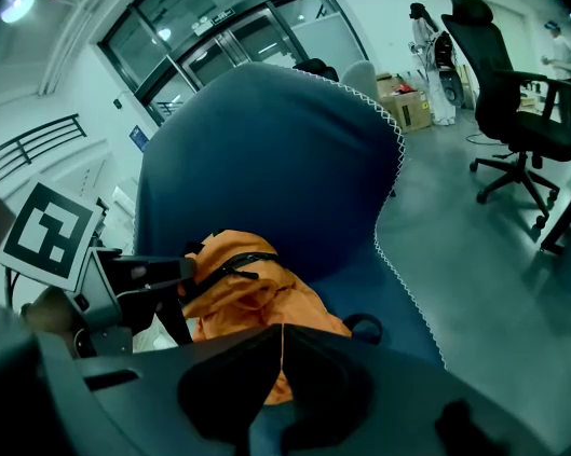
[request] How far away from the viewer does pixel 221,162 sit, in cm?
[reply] Roughly 22.6 centimetres from the viewpoint.
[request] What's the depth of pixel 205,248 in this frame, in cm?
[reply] About 20.5 centimetres from the camera.
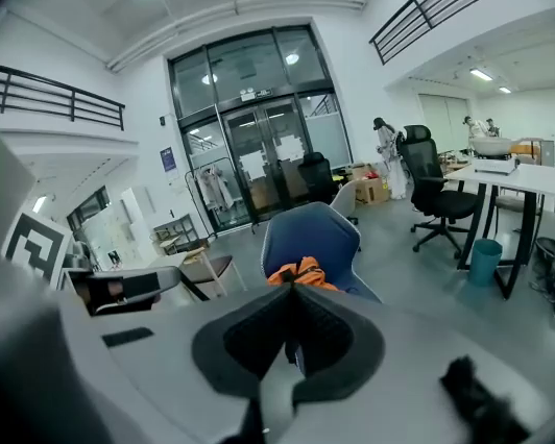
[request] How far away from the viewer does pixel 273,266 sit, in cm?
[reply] Roughly 65.1 centimetres from the viewpoint.
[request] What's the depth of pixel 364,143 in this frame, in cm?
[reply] About 269.4 centimetres from the camera.
